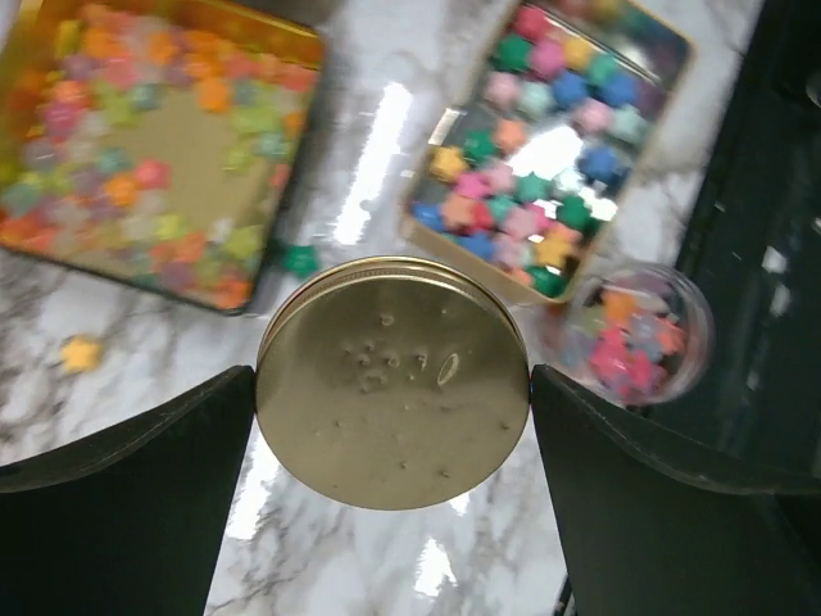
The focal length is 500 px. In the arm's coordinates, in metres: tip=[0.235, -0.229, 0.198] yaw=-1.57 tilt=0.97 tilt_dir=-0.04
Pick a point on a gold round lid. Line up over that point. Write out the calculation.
Gold round lid: at (394, 381)
Going straight down, the gripper lands at: (392, 377)
Error right in the image ≈ 0.000 m
Error up in the image ≈ -0.001 m
Image right, in the arm's axes = (cos(yaw), sin(yaw)) = (cos(-1.57), sin(-1.57)) = (0.001, -1.000)
Image up, in the arm's axes = (-sin(yaw), cos(yaw)) = (1.000, 0.001)
Move = error right × image right + error up × image up = 0.000 × (0.001, -1.000) + (-0.001) × (1.000, 0.001) = (-0.001, 0.000) m
Goal = tip + move = (0.235, -0.229) + (-0.001, 0.000) = (0.234, -0.229) m
Distance to move = √((-0.001)² + 0.000²) = 0.001 m
Lined up before the move (within 0.02 m)? 0.001 < 0.02, so yes
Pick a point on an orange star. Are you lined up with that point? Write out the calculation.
Orange star: at (508, 135)
Going straight down, the gripper lands at: (392, 377)
Error right in the image ≈ 0.077 m
Error up in the image ≈ 0.151 m
Image right, in the arm's axes = (cos(yaw), sin(yaw)) = (cos(-1.57), sin(-1.57)) = (0.001, -1.000)
Image up, in the arm's axes = (-sin(yaw), cos(yaw)) = (1.000, 0.001)
Move = error right × image right + error up × image up = 0.077 × (0.001, -1.000) + 0.151 × (1.000, 0.001) = (0.151, -0.077) m
Goal = tip + move = (0.235, -0.229) + (0.151, -0.077) = (0.386, -0.306) m
Distance to move = √(0.151² + (-0.077)²) = 0.169 m
Lined up (within 0.02 m)? 0.169 ≥ 0.02, so no
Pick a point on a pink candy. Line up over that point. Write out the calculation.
Pink candy: at (545, 57)
Going straight down, the gripper lands at: (392, 377)
Error right in the image ≈ 0.104 m
Error up in the image ≈ 0.207 m
Image right, in the arm's axes = (cos(yaw), sin(yaw)) = (cos(-1.57), sin(-1.57)) = (0.001, -1.000)
Image up, in the arm's axes = (-sin(yaw), cos(yaw)) = (1.000, 0.001)
Move = error right × image right + error up × image up = 0.104 × (0.001, -1.000) + 0.207 × (1.000, 0.001) = (0.207, -0.104) m
Goal = tip + move = (0.235, -0.229) + (0.207, -0.104) = (0.442, -0.333) m
Distance to move = √(0.207² + (-0.104)²) = 0.232 m
Lined up before the move (within 0.02 m)? 0.232 ≥ 0.02, so no
